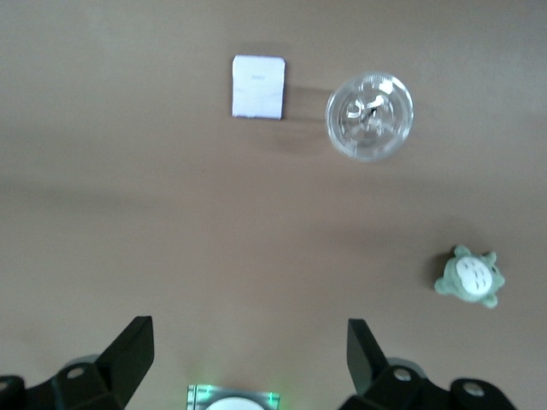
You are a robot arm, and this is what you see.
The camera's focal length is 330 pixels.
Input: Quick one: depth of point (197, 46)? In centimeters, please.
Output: 48.0
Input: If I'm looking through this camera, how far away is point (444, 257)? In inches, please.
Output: 23.2
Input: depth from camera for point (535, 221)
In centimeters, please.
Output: 56.4
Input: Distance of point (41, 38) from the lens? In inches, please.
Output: 18.8
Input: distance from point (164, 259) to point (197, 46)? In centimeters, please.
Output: 35.8
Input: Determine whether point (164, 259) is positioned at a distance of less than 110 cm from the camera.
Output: yes
